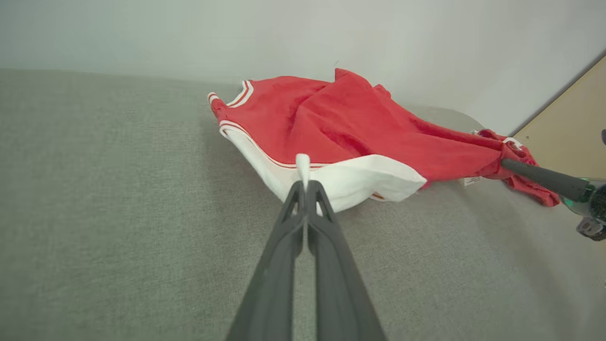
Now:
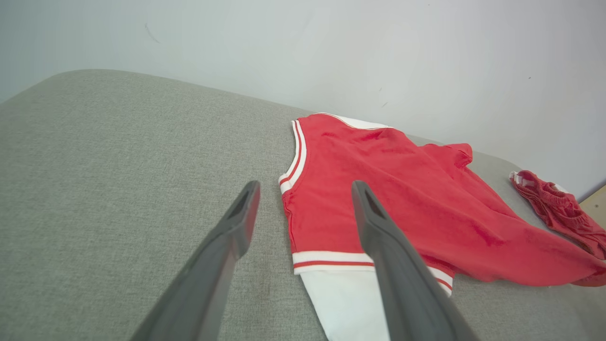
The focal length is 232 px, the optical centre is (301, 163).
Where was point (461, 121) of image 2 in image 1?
[416, 73]
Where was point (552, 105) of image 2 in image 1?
[499, 48]
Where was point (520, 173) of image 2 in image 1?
[480, 132]
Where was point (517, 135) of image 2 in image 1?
[466, 81]
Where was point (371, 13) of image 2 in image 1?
out of view
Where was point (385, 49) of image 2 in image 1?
out of view
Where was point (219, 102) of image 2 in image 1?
[119, 101]
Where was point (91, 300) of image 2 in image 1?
out of view
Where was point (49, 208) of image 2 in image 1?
out of view
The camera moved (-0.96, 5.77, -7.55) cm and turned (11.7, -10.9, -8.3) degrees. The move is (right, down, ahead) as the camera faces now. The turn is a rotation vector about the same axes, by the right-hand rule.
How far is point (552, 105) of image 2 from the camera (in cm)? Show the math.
In image 1: (499, 48)
Lens distortion: too large to triangulate
Estimated depth: about 68.1 cm
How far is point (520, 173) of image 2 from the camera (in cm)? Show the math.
In image 1: (480, 132)
Lens distortion: too large to triangulate
Estimated depth: about 43.5 cm
